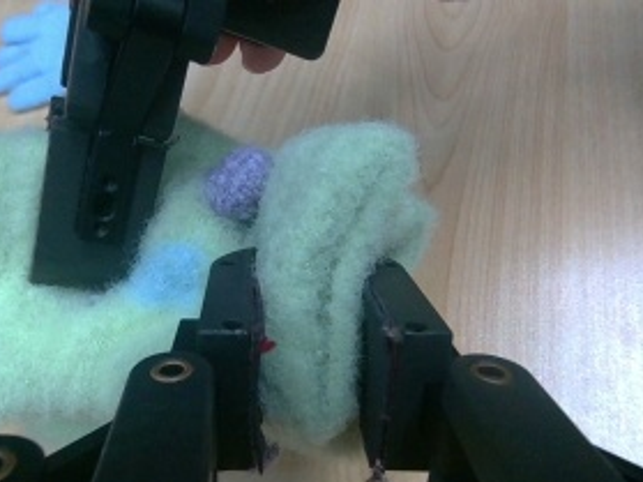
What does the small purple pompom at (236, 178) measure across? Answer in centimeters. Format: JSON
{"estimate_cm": 1.2}

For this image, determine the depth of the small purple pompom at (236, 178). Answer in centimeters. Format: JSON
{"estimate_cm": 10.1}

